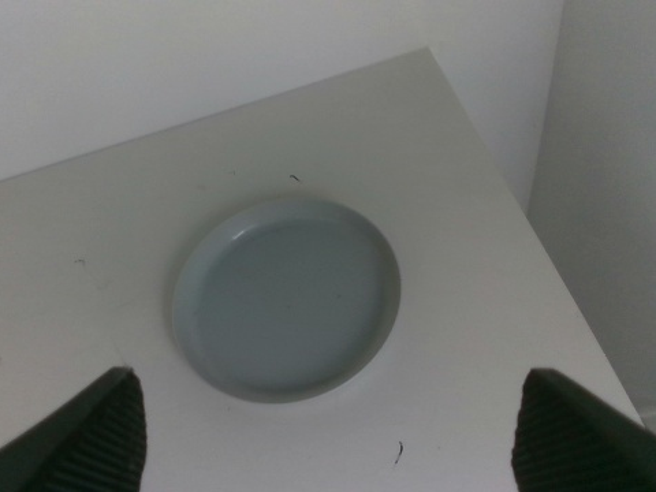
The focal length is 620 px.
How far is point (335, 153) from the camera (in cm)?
57.9
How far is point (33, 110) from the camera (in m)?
0.583
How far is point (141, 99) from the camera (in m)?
0.601
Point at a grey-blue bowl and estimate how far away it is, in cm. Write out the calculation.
Pixel: (287, 297)
Edges: (193, 366), (380, 233)
Apparent span = √((380 − 193)² + (366 − 233)²) = 229 px
Actual span ≈ 18.2 cm
Distance from the camera = focal length × actual span / apparent span = 620 × 18.2 / 229 = 49.3 cm
